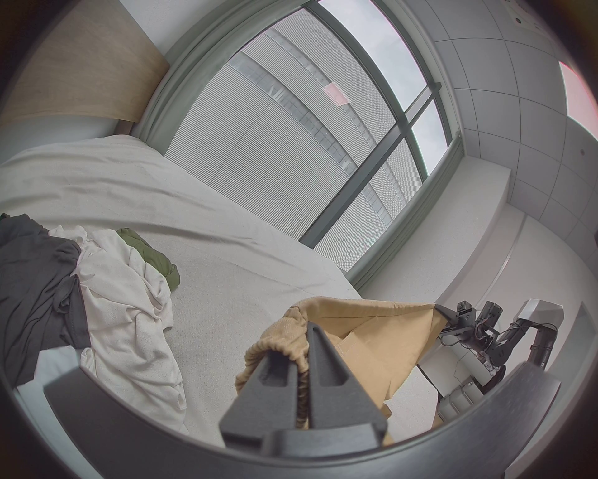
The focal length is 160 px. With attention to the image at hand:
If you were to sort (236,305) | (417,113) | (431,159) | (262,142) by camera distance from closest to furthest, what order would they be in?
(236,305) < (262,142) < (417,113) < (431,159)

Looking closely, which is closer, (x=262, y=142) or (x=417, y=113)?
(x=262, y=142)

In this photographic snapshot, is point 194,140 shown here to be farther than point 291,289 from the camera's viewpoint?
Yes

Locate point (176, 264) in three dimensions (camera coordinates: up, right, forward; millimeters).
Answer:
(-56, -281, 313)

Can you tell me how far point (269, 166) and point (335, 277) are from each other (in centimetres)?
97.1

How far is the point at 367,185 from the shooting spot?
4.715ft

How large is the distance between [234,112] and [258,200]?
0.665 metres

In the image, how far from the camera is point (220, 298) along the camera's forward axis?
1.099ft

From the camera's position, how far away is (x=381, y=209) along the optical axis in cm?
165.5

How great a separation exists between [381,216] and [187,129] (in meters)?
1.946

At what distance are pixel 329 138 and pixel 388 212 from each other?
1067 millimetres

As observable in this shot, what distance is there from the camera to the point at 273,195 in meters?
1.263

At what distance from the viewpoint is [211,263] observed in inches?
15.95

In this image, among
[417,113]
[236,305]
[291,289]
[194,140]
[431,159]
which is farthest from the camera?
[431,159]

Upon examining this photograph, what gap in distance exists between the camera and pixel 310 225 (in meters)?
1.544

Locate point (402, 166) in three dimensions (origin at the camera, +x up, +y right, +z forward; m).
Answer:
(0.807, 1.134, 1.506)

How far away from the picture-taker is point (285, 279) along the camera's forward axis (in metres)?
0.625

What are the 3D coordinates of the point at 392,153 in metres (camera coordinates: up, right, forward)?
(0.869, 0.935, 1.373)

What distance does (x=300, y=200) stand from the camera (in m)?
1.374

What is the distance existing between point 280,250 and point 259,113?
0.948 meters

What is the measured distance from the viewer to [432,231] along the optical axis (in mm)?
1693

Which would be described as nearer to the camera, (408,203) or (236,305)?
(236,305)

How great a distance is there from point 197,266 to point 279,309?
0.838 feet
